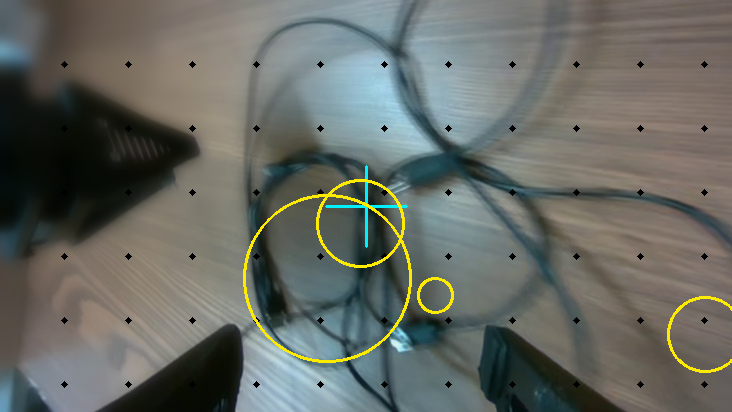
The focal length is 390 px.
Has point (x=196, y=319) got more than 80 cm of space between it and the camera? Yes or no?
no
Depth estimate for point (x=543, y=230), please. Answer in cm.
20.0
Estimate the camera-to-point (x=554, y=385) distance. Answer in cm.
6.5
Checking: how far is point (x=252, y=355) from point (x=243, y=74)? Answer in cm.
23.7
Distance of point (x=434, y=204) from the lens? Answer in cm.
23.4
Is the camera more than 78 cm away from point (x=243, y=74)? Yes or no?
no
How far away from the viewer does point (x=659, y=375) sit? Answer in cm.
17.2
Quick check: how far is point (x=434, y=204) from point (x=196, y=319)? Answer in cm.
26.4
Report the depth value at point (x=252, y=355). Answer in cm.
32.2
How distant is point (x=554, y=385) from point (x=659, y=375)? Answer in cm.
15.4
